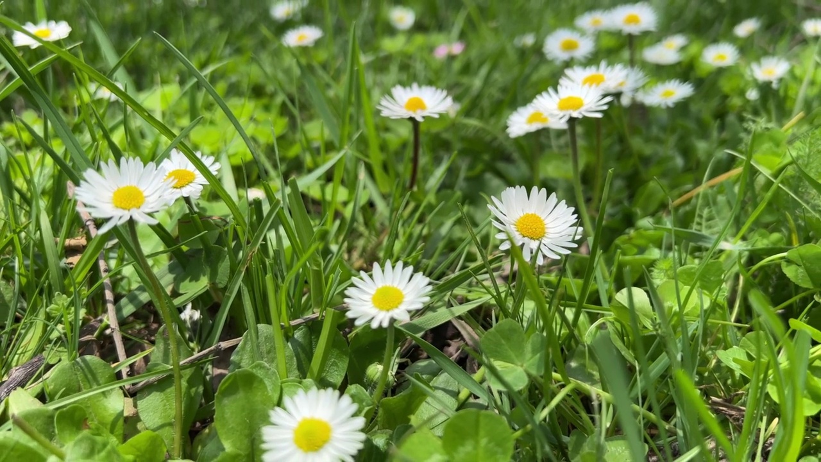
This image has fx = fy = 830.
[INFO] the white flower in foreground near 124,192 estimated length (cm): 2.2
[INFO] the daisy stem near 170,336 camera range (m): 0.196
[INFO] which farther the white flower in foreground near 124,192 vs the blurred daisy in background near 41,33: blurred daisy in background
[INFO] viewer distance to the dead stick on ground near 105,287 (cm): 23.9
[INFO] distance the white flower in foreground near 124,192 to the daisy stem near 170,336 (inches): 1.4
